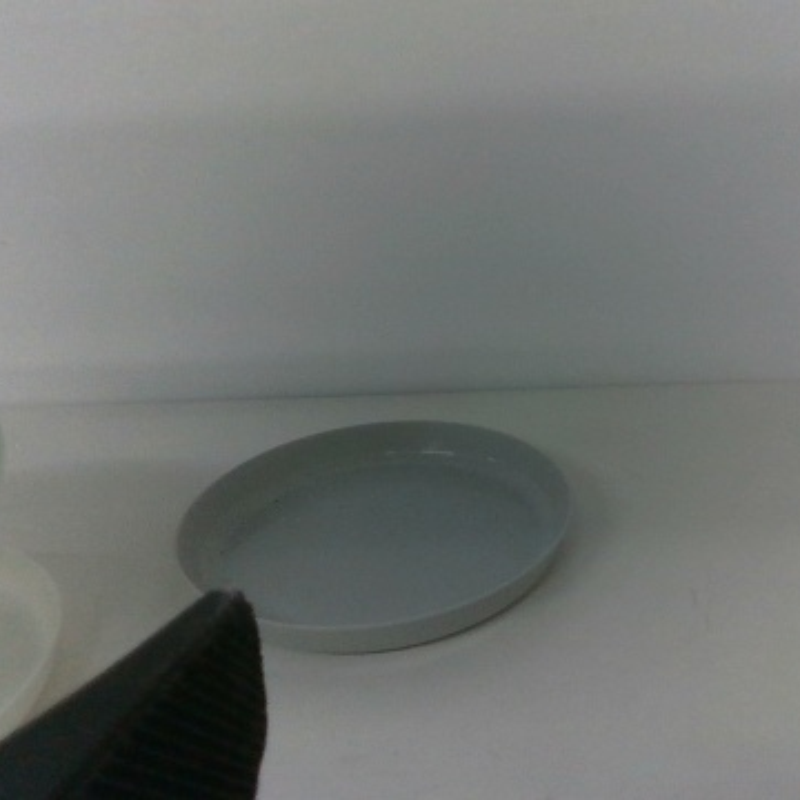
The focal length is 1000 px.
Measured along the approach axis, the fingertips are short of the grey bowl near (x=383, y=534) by 0.338 m.
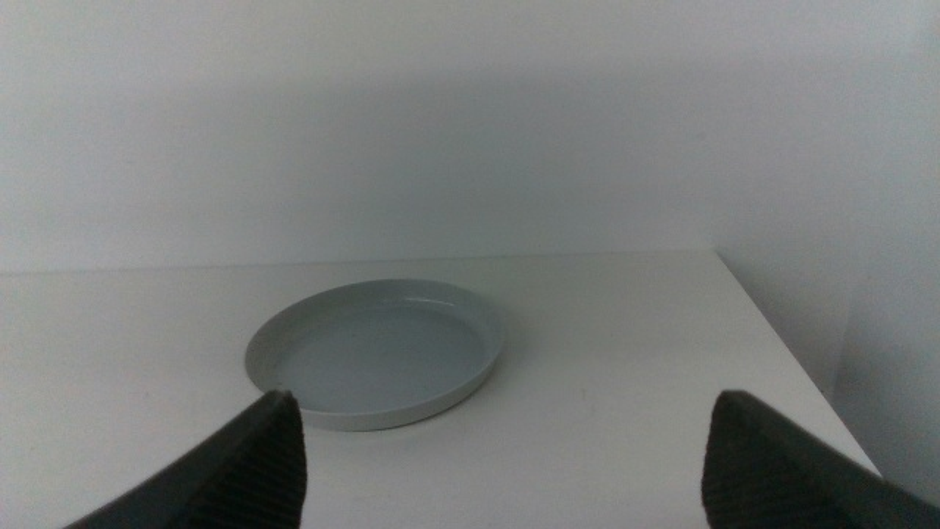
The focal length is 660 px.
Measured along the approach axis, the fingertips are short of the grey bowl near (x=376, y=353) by 0.339 m.
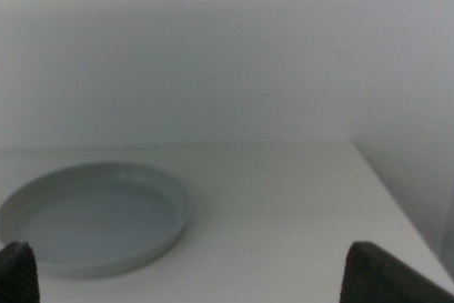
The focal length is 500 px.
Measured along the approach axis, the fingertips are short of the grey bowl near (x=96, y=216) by 0.341 m.
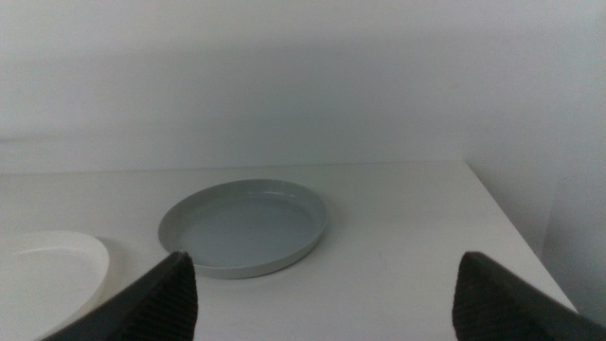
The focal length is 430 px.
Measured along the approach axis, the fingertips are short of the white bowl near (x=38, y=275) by 0.263 m.
